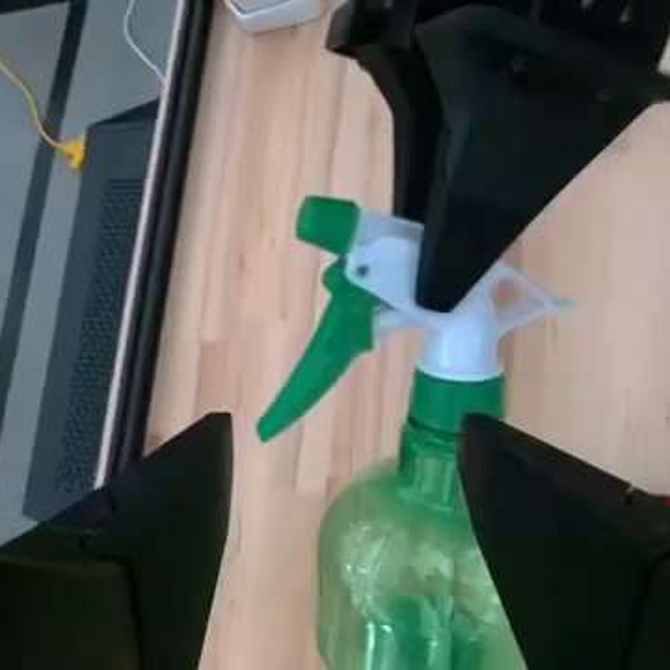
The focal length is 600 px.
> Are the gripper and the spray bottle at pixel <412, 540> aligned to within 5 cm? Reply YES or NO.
NO
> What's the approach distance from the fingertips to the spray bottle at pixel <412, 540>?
6 cm
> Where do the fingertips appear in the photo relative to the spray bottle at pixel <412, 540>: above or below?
above
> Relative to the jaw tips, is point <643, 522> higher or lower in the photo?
lower
